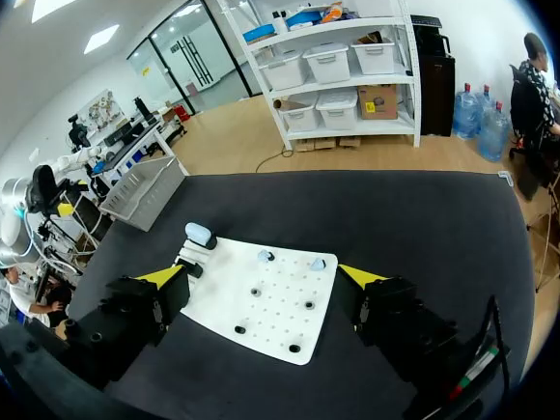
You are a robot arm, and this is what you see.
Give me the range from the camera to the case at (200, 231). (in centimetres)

32.5 cm

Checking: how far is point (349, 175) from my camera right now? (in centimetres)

37.1 cm

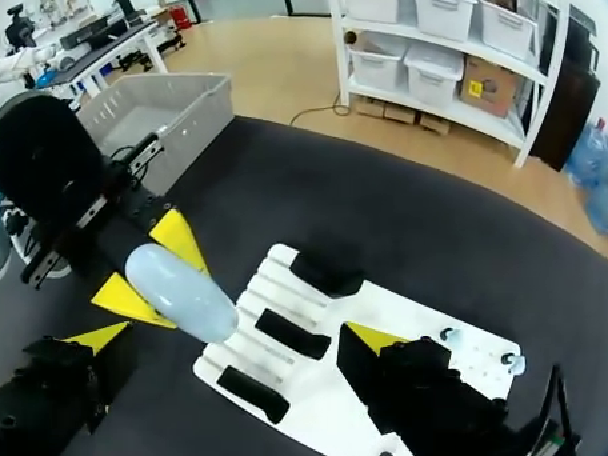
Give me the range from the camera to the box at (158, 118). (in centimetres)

48.7 cm

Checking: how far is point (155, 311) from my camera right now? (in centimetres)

11.2 cm

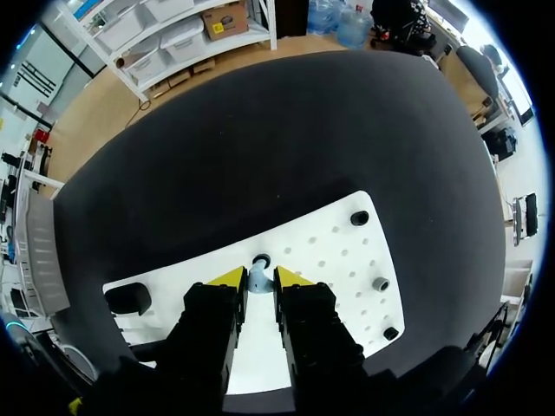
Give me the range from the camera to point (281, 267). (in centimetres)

10.1 cm

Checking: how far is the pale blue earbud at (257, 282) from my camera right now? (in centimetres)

9.9 cm

